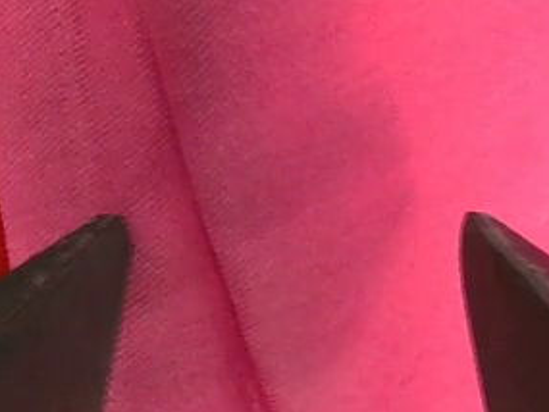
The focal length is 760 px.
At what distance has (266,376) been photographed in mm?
162

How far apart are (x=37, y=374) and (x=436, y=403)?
107mm

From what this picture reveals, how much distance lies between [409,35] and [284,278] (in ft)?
0.185

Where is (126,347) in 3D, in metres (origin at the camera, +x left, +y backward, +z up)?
(0.030, -0.155, -0.028)

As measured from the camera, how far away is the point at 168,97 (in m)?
0.147

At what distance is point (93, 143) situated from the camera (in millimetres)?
150

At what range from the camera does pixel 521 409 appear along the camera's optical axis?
10.9 cm

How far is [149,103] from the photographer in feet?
0.490

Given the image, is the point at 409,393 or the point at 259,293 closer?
the point at 259,293

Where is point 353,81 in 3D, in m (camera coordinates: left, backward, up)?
(-0.016, -0.152, 0.025)

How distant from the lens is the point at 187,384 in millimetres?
162

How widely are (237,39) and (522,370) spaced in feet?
0.251

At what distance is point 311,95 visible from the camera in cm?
14.8

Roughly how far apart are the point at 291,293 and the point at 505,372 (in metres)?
0.052

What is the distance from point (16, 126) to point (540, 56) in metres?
0.114

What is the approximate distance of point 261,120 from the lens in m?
0.146

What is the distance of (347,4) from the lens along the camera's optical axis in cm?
14.7

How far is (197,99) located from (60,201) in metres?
0.035

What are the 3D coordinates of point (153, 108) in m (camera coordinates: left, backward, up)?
(0.024, -0.150, 0.020)

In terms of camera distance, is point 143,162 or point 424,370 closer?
point 143,162

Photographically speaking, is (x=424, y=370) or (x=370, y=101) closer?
(x=370, y=101)
